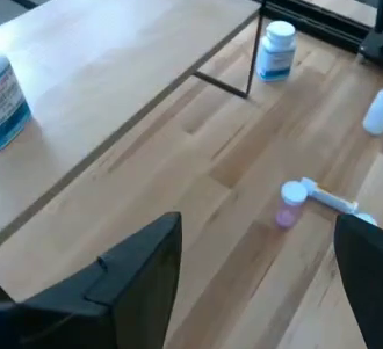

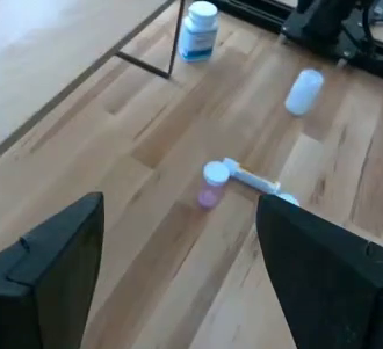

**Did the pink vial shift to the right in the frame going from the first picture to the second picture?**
No

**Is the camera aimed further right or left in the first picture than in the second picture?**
Left

